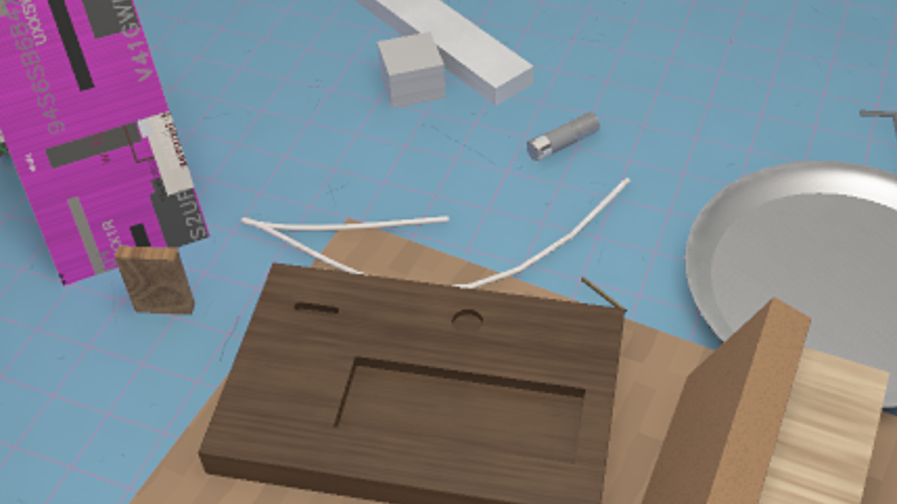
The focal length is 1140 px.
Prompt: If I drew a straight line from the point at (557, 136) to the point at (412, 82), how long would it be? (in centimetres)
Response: ~10.7 cm.

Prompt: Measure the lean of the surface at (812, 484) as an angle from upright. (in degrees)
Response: ~90 degrees.

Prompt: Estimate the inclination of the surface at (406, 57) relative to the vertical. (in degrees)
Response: ~90 degrees.

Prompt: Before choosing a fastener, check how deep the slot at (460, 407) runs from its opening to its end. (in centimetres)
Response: ~0.9 cm.

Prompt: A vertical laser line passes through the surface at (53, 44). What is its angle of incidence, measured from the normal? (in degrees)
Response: ~67 degrees.

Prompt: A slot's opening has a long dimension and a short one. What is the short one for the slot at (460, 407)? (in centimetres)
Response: ~4.6 cm.

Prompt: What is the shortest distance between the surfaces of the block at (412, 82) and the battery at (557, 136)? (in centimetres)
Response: ~7.8 cm.

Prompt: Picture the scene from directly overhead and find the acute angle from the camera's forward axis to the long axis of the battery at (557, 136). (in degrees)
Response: ~59 degrees.

